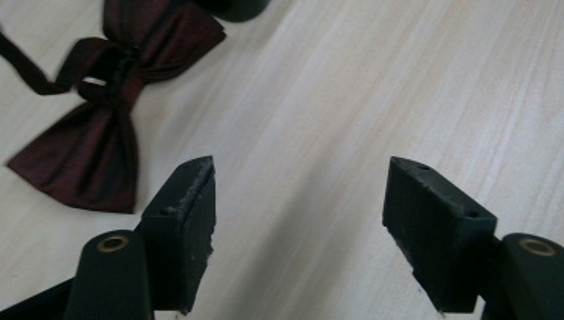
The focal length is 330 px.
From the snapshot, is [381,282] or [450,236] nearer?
[450,236]

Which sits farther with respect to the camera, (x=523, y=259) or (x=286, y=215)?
(x=286, y=215)

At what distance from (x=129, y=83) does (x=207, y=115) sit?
4.0cm

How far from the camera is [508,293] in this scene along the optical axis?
0.203ft

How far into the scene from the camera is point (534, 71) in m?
0.17

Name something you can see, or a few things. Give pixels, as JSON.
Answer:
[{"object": "bow tie", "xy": [104, 130]}]

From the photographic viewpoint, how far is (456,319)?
14.4cm

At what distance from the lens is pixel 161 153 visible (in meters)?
0.16

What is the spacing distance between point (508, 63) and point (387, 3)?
70 mm

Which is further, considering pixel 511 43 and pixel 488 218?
pixel 511 43

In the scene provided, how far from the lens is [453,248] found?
7.2 cm

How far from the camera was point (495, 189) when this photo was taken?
0.519 feet

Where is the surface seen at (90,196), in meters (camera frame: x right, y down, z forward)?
(-0.090, 0.017, 0.153)

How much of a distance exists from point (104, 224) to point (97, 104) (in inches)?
2.23

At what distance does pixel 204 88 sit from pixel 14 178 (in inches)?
4.19

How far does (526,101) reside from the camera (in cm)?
16.9

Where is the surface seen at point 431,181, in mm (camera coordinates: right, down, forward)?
(38, 5, 85)

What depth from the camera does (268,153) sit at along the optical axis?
16.3cm
